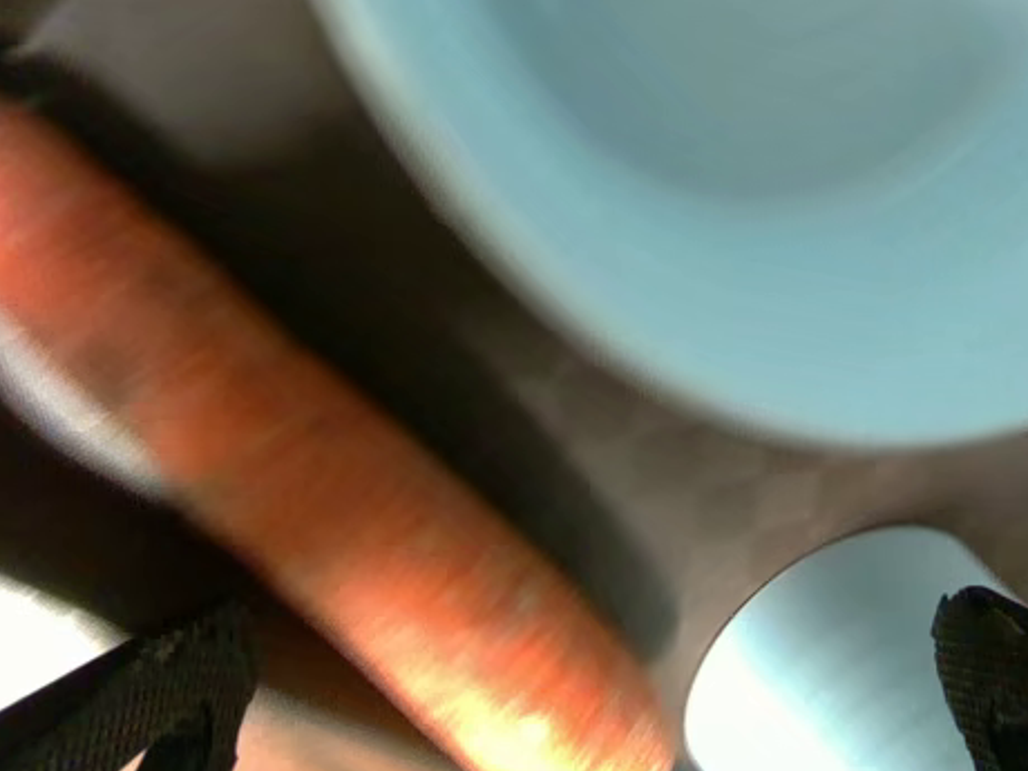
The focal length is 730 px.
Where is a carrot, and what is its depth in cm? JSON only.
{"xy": [300, 474], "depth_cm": 8.6}
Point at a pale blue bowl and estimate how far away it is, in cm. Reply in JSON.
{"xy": [890, 200], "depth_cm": 11.0}
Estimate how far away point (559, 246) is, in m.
0.097
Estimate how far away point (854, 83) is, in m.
0.104
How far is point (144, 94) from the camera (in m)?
0.080
